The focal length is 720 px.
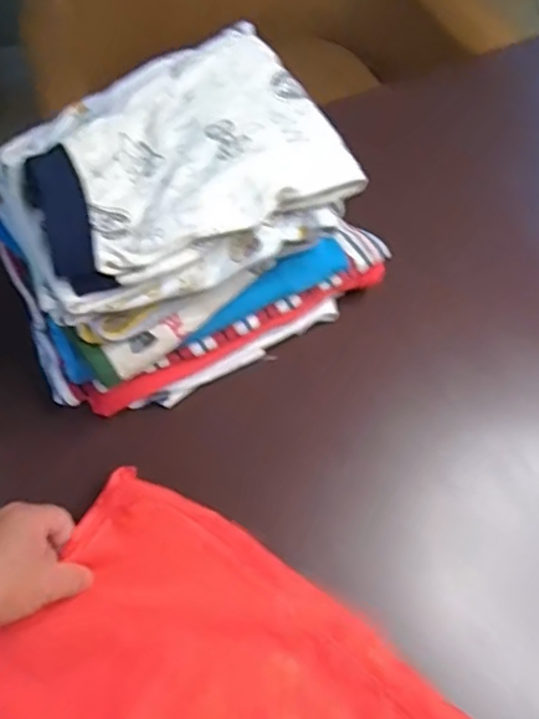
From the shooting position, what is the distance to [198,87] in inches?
21.99

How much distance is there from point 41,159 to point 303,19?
1.05 metres

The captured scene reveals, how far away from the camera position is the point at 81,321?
0.53 meters

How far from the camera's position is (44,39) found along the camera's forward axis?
46.43 inches

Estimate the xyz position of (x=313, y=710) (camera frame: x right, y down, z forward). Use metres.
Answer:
(0.033, 0.259, 0.522)

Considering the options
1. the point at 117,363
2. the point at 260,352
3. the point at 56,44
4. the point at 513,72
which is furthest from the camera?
the point at 56,44

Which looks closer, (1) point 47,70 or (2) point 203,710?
(2) point 203,710

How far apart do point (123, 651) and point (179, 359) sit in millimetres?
236

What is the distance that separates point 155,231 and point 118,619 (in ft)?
0.99

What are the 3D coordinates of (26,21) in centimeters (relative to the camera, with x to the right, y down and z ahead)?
(-38.3, -53.3, 114.5)

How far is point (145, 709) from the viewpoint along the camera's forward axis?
53.1 cm

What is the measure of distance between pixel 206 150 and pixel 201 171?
2.4cm

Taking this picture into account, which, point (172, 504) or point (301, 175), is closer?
point (301, 175)

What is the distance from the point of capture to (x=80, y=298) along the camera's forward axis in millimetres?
503

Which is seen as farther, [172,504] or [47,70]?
[47,70]

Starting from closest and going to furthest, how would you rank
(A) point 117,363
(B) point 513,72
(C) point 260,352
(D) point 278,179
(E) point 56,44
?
(D) point 278,179 → (A) point 117,363 → (C) point 260,352 → (B) point 513,72 → (E) point 56,44

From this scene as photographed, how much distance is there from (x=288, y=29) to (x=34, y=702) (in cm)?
128.4

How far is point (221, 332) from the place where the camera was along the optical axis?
0.61 meters

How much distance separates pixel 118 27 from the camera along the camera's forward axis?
1254 mm

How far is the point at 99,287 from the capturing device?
1.651ft

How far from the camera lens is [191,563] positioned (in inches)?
22.63

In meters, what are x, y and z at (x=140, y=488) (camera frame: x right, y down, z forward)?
(-0.106, 0.106, 0.588)

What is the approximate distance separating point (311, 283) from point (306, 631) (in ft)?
0.92
